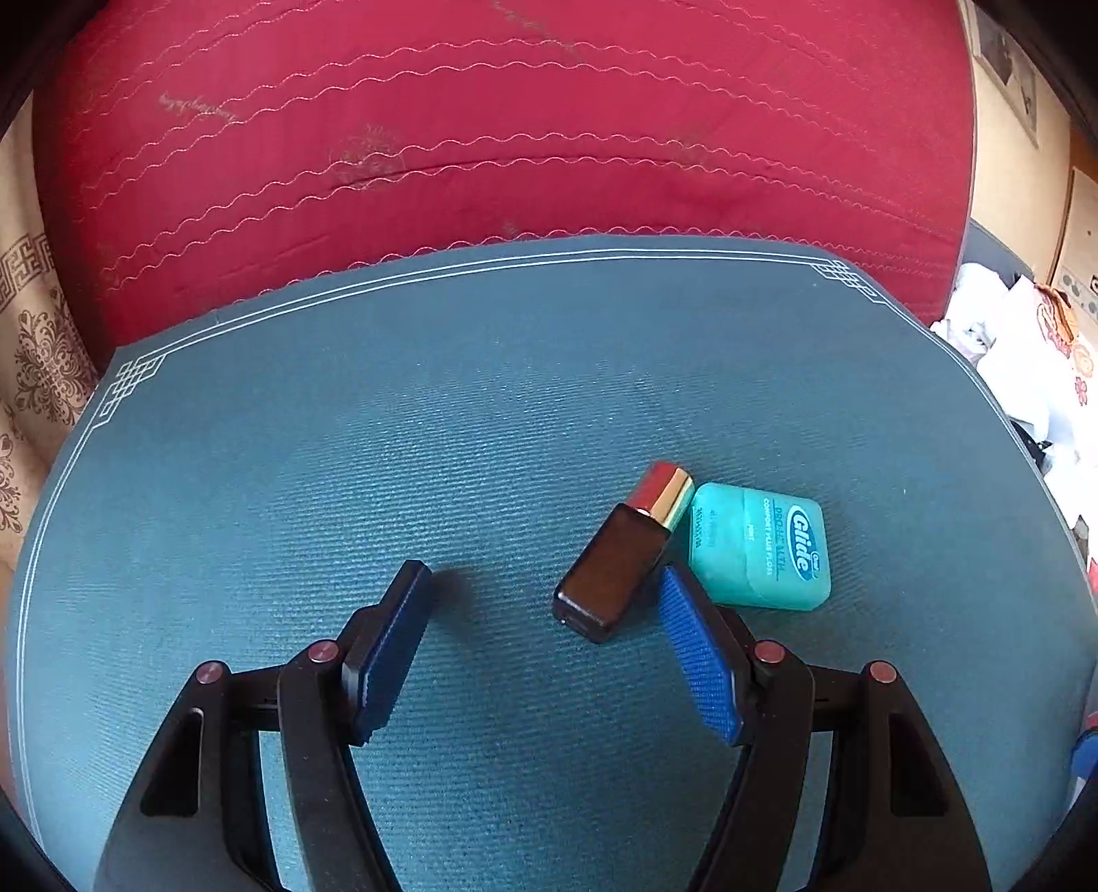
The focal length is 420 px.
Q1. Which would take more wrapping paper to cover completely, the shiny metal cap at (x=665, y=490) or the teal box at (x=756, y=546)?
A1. The teal box.

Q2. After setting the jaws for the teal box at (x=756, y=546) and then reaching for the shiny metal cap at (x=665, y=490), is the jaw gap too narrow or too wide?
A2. Too wide.

